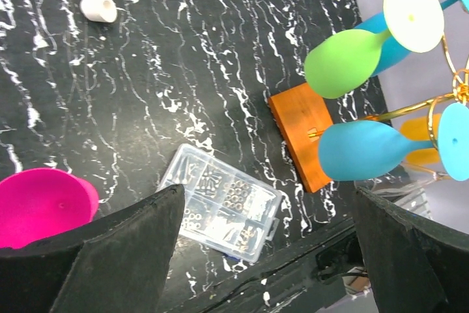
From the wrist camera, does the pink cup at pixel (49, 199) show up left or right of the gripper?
left
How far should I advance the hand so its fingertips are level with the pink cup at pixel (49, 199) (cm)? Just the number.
9.3
